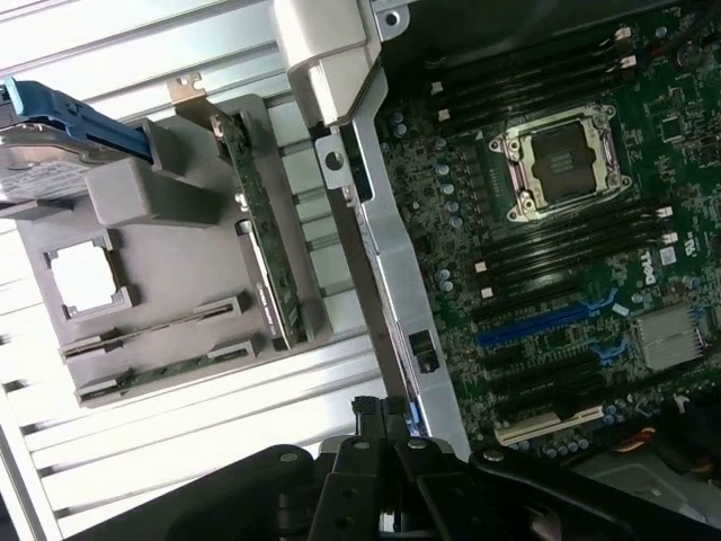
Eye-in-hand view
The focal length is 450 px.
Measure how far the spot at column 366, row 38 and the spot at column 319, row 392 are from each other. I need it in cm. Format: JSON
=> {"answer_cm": 27.7}
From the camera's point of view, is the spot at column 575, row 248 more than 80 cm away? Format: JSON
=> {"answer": false}
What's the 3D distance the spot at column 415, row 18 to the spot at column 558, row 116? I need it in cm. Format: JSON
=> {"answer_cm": 16.3}
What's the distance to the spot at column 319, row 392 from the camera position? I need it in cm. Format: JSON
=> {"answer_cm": 37.7}
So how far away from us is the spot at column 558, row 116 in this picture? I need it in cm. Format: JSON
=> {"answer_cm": 34.0}
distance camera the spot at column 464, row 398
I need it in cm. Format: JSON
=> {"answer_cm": 36.3}
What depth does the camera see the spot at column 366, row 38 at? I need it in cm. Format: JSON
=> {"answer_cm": 19.0}
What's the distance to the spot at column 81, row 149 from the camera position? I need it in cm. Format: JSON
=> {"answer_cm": 24.8}
